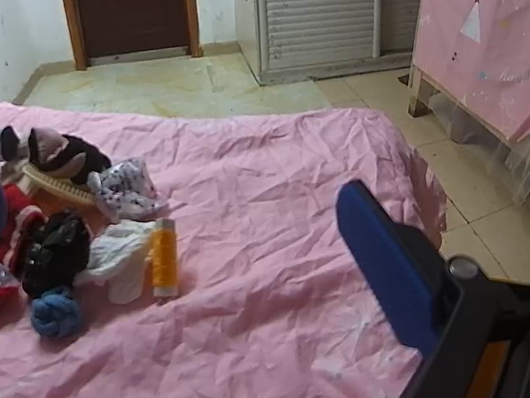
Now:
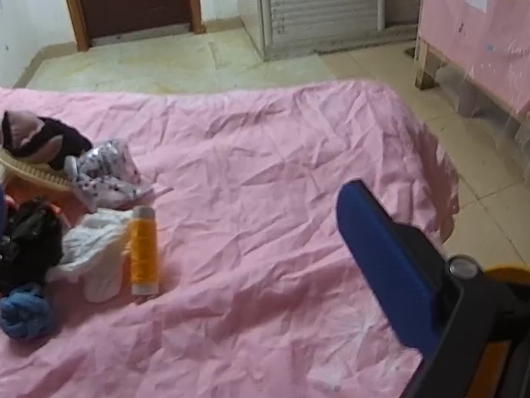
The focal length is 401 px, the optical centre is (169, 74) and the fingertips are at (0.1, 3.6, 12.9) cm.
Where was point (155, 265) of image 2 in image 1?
[175, 270]
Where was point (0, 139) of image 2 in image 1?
[25, 154]
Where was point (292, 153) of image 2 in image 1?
[295, 173]
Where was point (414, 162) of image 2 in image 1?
[405, 183]
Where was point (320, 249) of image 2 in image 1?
[321, 257]
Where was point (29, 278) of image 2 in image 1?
[60, 281]
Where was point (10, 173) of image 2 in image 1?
[36, 185]
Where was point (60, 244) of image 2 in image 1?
[88, 251]
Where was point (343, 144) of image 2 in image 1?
[341, 166]
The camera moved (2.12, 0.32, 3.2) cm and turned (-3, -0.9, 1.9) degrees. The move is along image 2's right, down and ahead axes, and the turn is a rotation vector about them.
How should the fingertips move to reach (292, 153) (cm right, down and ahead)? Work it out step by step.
Match in image 1: (295, 173)
Lens distortion: too large to triangulate
Estimated depth ~ 31.7 cm
Right of the camera ~ 10.2 cm
Down from the camera ~ 6.5 cm
From the fingertips = (right, down, depth) - fingertips = (10.2, 6.5, 31.7) - (0.1, 3.6, 12.9) = (10.1, 2.9, 18.8) cm
If I closed now, would that point be between the fingertips? no
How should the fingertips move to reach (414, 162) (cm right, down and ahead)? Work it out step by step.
Match in image 1: (405, 183)
Lens distortion: too large to triangulate
Estimated depth ~ 27.7 cm
Right of the camera ~ 19.9 cm
Down from the camera ~ 7.2 cm
From the fingertips = (right, down, depth) - fingertips = (19.9, 7.2, 27.7) - (0.1, 3.6, 12.9) = (19.8, 3.6, 14.8) cm
If I closed now, would that point be between the fingertips? no
